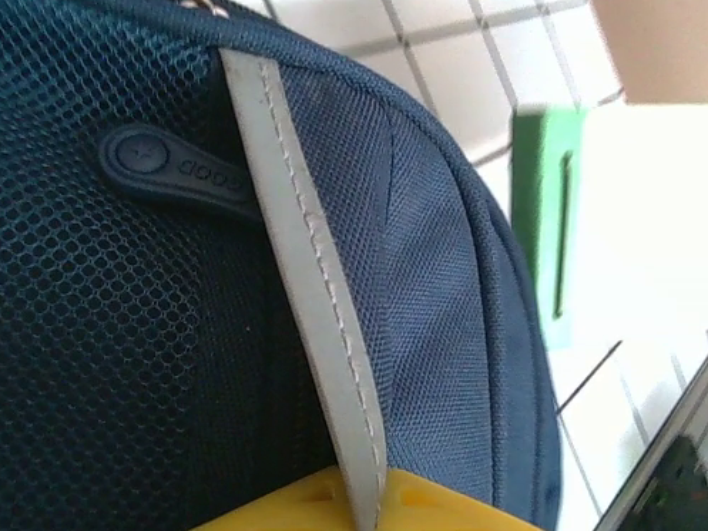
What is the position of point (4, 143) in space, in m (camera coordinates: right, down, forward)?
(-0.057, -0.020, 0.093)

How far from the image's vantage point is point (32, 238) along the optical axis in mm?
90

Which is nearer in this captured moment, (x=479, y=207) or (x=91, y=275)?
(x=91, y=275)

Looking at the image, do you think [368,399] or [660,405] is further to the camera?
[660,405]

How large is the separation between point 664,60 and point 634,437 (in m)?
0.412

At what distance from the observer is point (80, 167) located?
0.097m

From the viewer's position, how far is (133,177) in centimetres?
9.5

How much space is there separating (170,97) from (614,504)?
1.613 ft

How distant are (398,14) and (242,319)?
36.1cm

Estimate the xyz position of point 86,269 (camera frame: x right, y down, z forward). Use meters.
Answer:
(-0.044, 0.001, 0.092)

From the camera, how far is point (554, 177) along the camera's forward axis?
206mm

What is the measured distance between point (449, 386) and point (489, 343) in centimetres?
1.8

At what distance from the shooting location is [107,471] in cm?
8.8

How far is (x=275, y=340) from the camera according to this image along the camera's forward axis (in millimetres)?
99

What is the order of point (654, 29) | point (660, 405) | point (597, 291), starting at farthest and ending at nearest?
point (654, 29)
point (660, 405)
point (597, 291)

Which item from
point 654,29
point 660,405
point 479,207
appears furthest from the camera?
point 654,29

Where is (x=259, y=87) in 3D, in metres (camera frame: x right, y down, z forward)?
(-0.016, -0.030, 0.096)

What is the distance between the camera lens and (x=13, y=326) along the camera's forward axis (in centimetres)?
8.6

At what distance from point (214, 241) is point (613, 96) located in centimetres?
58.5

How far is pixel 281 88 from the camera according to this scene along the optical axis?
9.7cm

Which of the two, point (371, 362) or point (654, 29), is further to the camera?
point (654, 29)

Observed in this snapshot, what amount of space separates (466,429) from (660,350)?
20.54 inches

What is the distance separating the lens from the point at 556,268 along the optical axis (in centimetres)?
21.2
